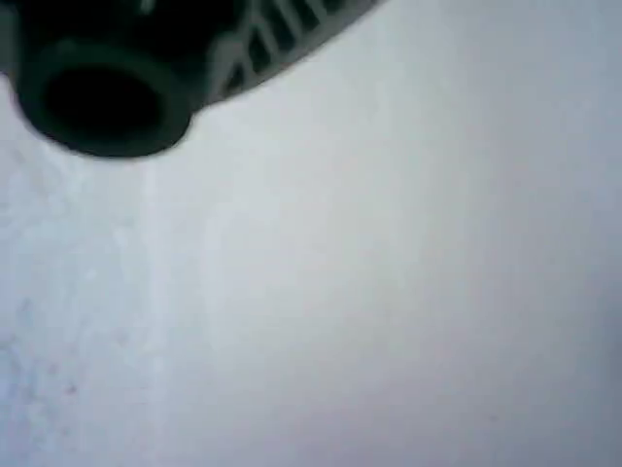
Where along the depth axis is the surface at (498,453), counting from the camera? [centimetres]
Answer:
27.6
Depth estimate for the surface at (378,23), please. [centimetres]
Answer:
24.3
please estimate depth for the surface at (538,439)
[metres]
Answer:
0.273
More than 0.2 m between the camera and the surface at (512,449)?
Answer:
Yes.
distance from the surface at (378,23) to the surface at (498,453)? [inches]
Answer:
10.5
